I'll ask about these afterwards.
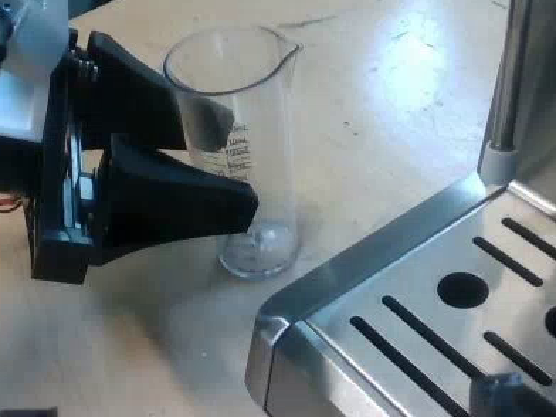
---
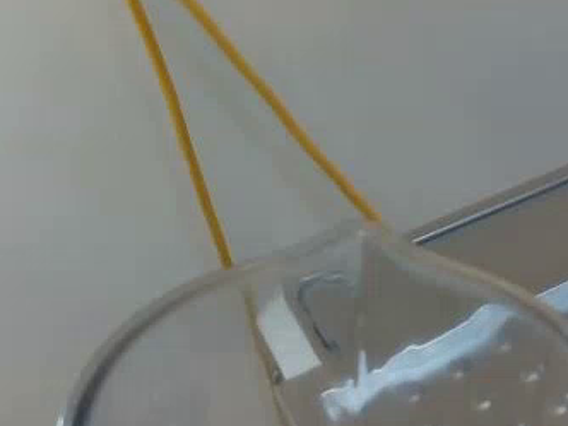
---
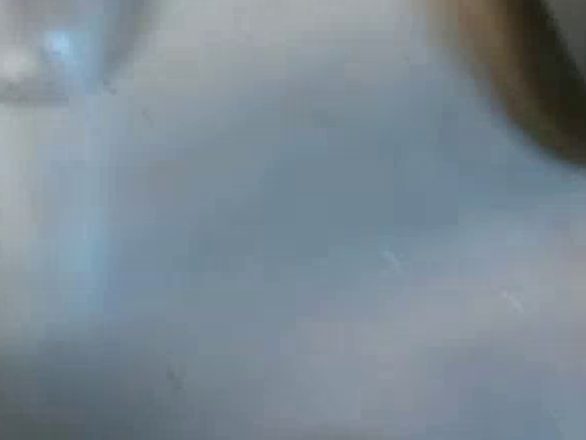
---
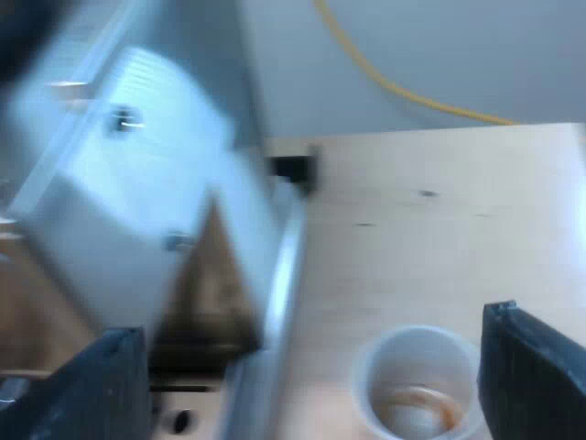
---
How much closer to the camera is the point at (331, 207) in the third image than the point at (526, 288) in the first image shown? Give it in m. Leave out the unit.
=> 0.141
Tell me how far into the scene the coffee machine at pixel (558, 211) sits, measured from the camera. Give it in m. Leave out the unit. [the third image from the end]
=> 0.380
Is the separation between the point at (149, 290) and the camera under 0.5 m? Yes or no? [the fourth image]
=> Yes.
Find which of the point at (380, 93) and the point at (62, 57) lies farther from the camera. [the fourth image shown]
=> point at (380, 93)
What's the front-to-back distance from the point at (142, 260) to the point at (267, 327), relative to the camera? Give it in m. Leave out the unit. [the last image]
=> 0.201
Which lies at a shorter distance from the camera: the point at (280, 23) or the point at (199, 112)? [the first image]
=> point at (199, 112)
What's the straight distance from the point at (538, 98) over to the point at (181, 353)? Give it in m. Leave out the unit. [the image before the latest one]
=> 0.074
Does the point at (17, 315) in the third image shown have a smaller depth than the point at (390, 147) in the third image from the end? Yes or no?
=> Yes.
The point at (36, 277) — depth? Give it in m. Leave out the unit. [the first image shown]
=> 0.320
